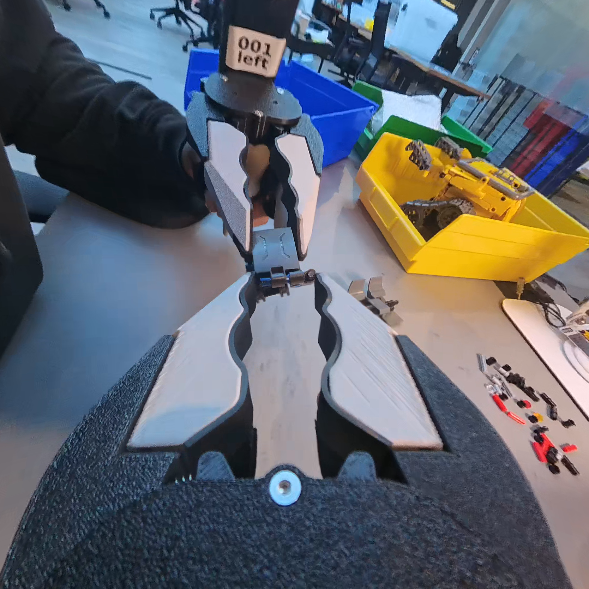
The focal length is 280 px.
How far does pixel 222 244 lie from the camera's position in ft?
1.034

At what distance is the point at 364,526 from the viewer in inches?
1.80

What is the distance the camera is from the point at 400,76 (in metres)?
3.420

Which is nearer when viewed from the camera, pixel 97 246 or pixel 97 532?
pixel 97 532

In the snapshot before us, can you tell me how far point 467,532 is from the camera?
4.5cm

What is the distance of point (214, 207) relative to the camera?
24.6 cm

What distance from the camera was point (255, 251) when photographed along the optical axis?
0.522 feet

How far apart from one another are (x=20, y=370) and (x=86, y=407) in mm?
49

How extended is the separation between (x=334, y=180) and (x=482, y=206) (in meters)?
0.240

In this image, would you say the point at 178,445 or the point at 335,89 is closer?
the point at 178,445

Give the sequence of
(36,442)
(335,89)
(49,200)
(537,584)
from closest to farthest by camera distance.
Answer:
(537,584) → (36,442) → (49,200) → (335,89)

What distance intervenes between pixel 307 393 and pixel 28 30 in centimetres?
38.6

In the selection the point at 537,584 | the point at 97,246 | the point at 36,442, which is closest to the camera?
the point at 537,584

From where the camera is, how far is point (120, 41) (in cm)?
277.7

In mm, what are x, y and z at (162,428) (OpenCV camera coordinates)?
(-30, 31, 64)

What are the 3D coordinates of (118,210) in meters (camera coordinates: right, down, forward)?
(-0.181, -0.086, 0.290)

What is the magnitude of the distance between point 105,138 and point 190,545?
34.9cm

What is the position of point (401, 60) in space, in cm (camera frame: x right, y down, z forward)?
(111.3, -245.1, 310.6)

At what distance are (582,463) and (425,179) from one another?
43.1cm

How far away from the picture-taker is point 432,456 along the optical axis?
2.36 inches

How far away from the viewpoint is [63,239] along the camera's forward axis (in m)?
0.251

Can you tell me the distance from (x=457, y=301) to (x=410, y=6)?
14.152 ft

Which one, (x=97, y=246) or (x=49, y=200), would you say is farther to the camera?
(x=49, y=200)
